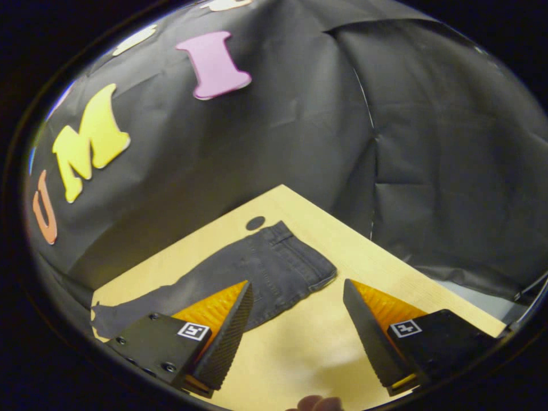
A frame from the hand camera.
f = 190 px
Q: Judging from the image, how far is the spot at pixel column 389, row 327 from the pale wooden desk at column 295, row 348 (cm)?
A: Roughly 15.8 centimeters.
Q: Determine whether the spot at pixel column 210, row 113 is located at a distance greater than 100 centimeters from the camera.
A: No.
Q: Ranking the pale wooden desk at column 295, row 348 and the spot at pixel column 379, row 135 by distance from the camera, which comes out farther?
A: The spot at pixel column 379, row 135.
Q: Work out how far the spot at pixel column 228, row 222 is from the camera's viewpoint. Measure in cm.
A: Roughly 49.7 centimeters.
Q: Find the distance between the spot at pixel column 333, row 85 and the camera. Measure in cm.
A: Roughly 48.1 centimeters.
Q: Can you tell how far the spot at pixel column 389, row 327 is from the camera (cm)?
A: Roughly 5.5 centimeters.
